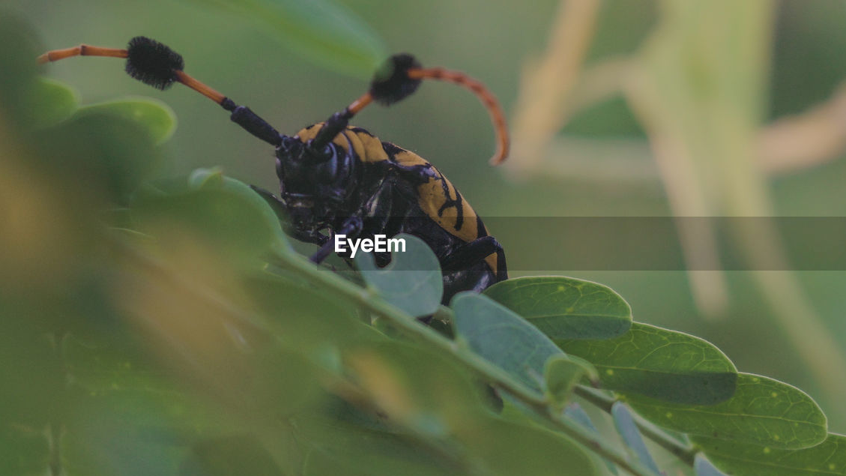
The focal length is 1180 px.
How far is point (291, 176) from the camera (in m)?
0.112
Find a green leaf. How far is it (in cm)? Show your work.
Location: (745, 415)
Edge pixels: (618, 396), (826, 417)
Apparent size = √((826 − 618)² + (417 − 396)²) = 209 px
True size ≈ 1.4 cm
Distance = focal length × true size / apparent size = 1180 × 1.4 / 209 = 7.9 cm
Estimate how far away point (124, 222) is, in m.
0.064
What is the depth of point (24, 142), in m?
0.058
